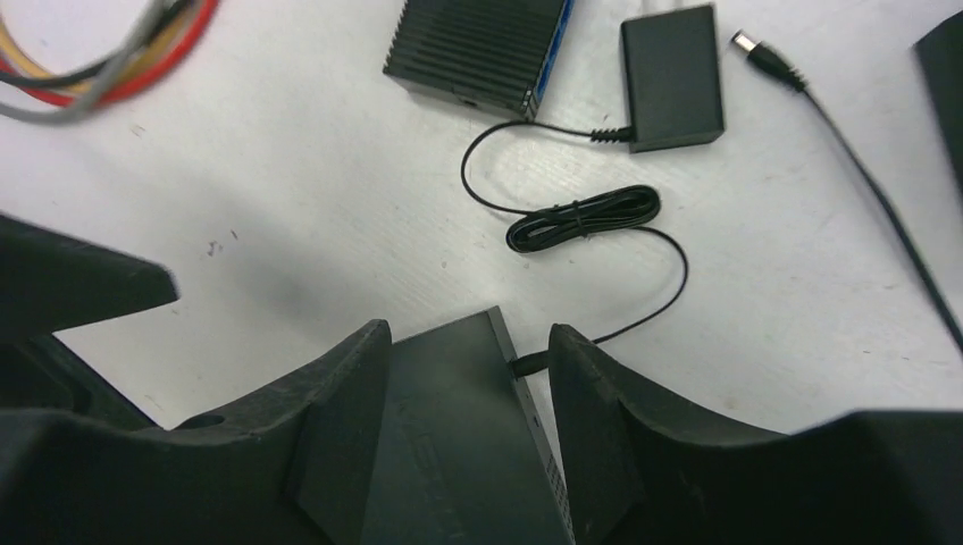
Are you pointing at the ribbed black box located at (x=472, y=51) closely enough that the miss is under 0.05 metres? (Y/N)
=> Y
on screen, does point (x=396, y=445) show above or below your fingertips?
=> below
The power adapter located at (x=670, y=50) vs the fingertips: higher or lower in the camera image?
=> higher
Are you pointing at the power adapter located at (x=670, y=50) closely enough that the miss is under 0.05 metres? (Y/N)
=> N
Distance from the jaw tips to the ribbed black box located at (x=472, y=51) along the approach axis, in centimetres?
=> ~11.7 centimetres
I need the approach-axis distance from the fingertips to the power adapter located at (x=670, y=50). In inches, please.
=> ~4.2 inches
